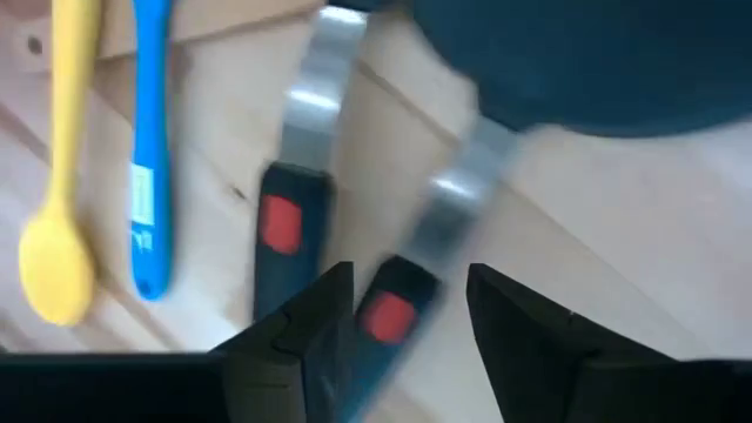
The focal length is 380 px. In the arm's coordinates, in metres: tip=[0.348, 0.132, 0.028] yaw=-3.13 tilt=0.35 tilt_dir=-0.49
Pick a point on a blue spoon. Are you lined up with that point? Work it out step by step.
Blue spoon: pixel (149, 222)
Where the gripper would land: (431, 248)
Gap right in the image ≈ -0.128 m
Gap up in the image ≈ 0.001 m
Image right, in the arm's axes = (cos(yaw), sin(yaw)) = (cos(-3.13), sin(-3.13)) = (-1.000, -0.012)
Image up, in the arm's axes = (-sin(yaw), cos(yaw)) = (0.012, -1.000)
Move = gap right × image right + gap up × image up = -0.128 × (-1.000, -0.012) + 0.001 × (0.012, -1.000) = (0.128, 0.001) m
Goal = tip + move = (0.348, 0.132) + (0.128, 0.001) = (0.476, 0.133) m
Length of the move = √(0.128² + 0.001²) = 0.128 m
Lined up (within 0.02 m)? 0.128 ≥ 0.02, so no
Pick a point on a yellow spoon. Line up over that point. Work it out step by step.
Yellow spoon: pixel (55, 263)
Where the gripper would land: (431, 248)
Gap right in the image ≈ -0.193 m
Gap up in the image ≈ -0.025 m
Image right, in the arm's axes = (cos(yaw), sin(yaw)) = (cos(-3.13), sin(-3.13)) = (-1.000, -0.012)
Image up, in the arm's axes = (-sin(yaw), cos(yaw)) = (0.012, -1.000)
Move = gap right × image right + gap up × image up = -0.193 × (-1.000, -0.012) + (-0.025) × (0.012, -1.000) = (0.193, 0.027) m
Goal = tip + move = (0.348, 0.132) + (0.193, 0.027) = (0.541, 0.159) m
Length of the move = √(0.193² + 0.027²) = 0.195 m
Lined up before the move (within 0.02 m)? 0.195 ≥ 0.02, so no
